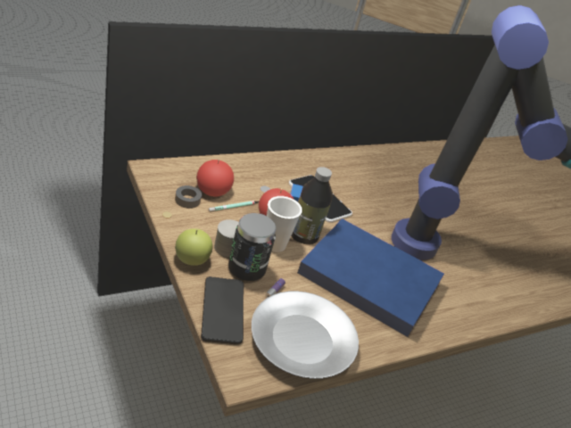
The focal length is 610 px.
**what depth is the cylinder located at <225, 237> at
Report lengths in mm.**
1134 mm

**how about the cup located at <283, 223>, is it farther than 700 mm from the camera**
Yes

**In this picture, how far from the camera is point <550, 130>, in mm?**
1095 mm

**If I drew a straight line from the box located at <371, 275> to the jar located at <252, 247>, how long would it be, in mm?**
249 mm

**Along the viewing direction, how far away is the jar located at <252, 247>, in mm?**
1066 mm

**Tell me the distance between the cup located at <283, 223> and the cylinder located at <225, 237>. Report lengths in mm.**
111 mm

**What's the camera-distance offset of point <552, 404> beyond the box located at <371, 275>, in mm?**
715 mm

